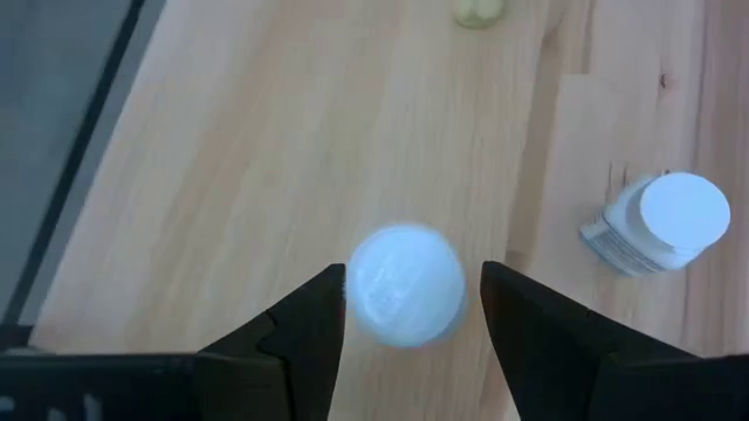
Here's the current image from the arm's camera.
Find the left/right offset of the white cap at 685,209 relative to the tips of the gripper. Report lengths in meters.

Right by 0.141 m

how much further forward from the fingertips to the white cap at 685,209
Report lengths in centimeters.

Approximately 7.9 cm

